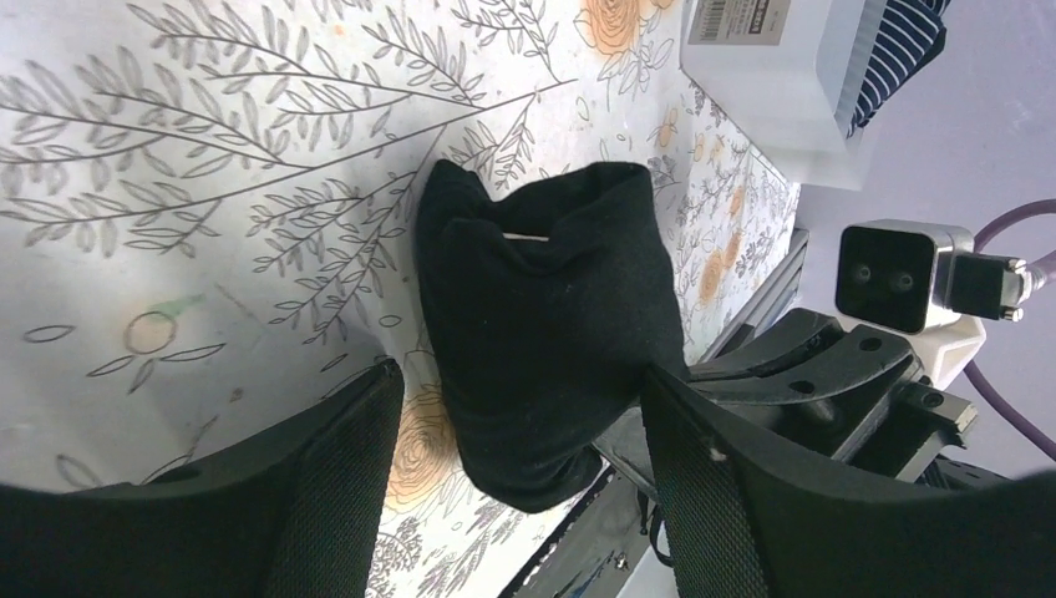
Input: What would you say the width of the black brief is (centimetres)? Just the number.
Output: 6.7
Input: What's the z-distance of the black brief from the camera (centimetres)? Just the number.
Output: 12.3
